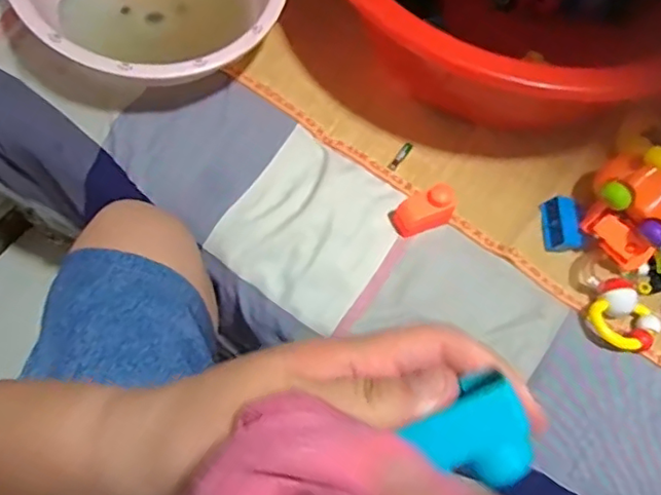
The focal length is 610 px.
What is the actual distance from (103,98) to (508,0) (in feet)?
1.803

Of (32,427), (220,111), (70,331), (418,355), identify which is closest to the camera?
(418,355)

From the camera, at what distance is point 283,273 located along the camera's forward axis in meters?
0.684

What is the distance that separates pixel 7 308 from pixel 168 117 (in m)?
0.814

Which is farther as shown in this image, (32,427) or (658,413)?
(658,413)

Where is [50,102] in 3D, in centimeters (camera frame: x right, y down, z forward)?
(-33.5, -17.4, 73.9)

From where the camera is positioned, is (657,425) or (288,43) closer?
(657,425)

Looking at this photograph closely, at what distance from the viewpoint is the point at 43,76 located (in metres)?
0.725

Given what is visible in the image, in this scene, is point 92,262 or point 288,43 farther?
point 288,43

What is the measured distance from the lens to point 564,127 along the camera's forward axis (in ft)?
2.493

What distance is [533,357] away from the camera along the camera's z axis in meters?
0.649

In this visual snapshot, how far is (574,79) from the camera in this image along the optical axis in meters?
0.640

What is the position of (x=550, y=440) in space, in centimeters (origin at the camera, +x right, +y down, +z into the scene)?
(22.8, 20.0, 63.0)

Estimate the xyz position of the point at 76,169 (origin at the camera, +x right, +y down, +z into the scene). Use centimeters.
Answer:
(-31.7, -9.7, 77.1)

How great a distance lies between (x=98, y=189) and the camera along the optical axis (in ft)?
2.522

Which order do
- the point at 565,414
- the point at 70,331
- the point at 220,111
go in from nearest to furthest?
the point at 70,331, the point at 565,414, the point at 220,111

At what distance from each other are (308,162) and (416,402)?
535mm

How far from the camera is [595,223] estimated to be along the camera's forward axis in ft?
2.182

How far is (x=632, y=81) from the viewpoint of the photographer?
0.621 m

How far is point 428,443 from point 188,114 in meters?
0.637

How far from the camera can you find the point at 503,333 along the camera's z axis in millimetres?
656

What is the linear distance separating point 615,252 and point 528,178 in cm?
13.7

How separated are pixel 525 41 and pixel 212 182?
0.468 meters
